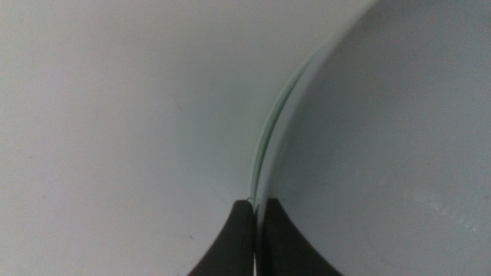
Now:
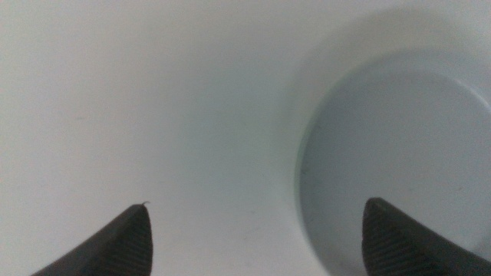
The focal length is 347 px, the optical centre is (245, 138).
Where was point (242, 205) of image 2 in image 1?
[186, 223]
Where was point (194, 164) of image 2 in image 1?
[115, 166]
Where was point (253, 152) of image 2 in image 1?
[203, 149]
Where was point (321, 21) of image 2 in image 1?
out of view
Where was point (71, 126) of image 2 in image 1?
out of view
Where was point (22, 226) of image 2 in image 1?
out of view
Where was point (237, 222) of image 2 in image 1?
[178, 247]
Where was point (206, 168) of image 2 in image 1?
[134, 172]
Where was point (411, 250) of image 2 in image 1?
on the gripper
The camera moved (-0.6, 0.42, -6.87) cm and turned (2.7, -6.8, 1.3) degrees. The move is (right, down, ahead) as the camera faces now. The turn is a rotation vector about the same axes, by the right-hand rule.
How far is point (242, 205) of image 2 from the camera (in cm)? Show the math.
Match in image 1: (186, 223)
Lens distortion: small
With the camera's turn undone = (186, 223) rotated by (-2.7, 6.8, -1.3) degrees = (229, 240)
Parallax in y = 240 - 205 = 35 px
Pixels from centre = 240 - 138 = 102 px
Depth = (focal length × move down - pixels from centre × move ahead) / parallax = (347 × 0.42 - 102 × (-6.87)) / 35 = (145.74 - (-700.74)) / 35 = 846.48 / 35 = 24.2 cm
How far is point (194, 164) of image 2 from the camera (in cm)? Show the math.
Match in image 1: (115, 166)
Lens distortion: small
With the camera's turn undone = (115, 166) rotated by (-2.7, 6.8, -1.3) degrees = (160, 184)
Parallax in x = 160 - 194 = -34 px
Pixels from centre = 160 - 245 = -85 px
Depth = (focal length × move right - pixels from centre × move ahead) / parallax = (347 × (-0.6) - (-85) × (-6.87)) / (-34) = (-208.2 - 583.95) / (-34) = -792.15 / (-34) = 23.3 cm
